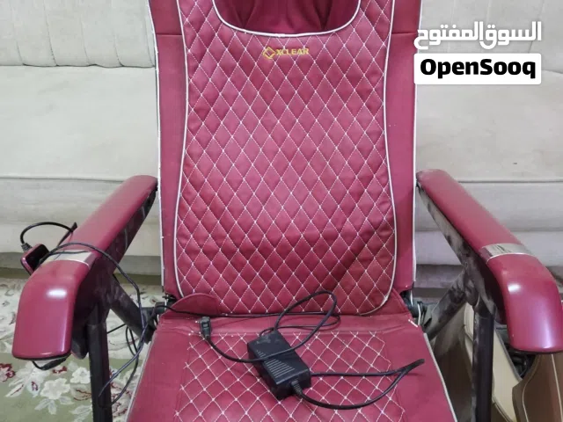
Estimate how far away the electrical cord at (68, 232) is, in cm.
78.2
